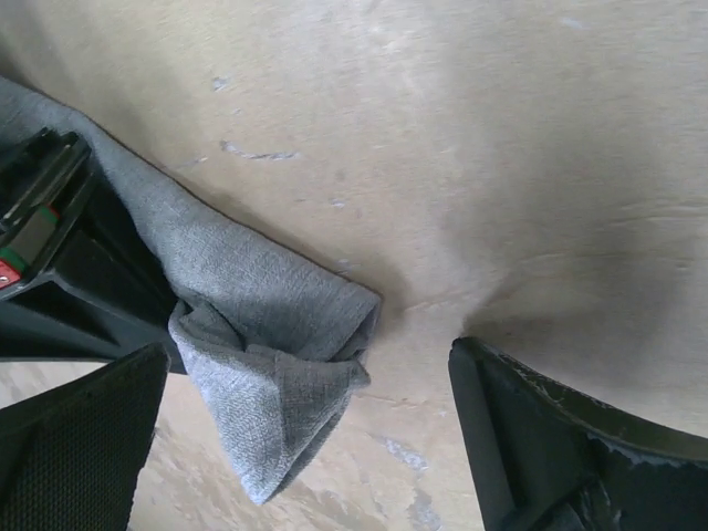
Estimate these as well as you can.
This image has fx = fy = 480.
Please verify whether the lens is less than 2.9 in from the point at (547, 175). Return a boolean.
false
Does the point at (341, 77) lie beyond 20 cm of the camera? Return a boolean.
false
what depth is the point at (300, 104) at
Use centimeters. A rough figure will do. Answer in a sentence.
The camera sees the point at (300, 104) at a depth of 14 cm.
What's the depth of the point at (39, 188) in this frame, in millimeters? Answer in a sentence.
The depth of the point at (39, 188) is 146 mm.
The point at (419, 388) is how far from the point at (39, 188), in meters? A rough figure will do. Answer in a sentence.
distance from the point at (39, 188) to the point at (419, 388) is roughly 0.14 m
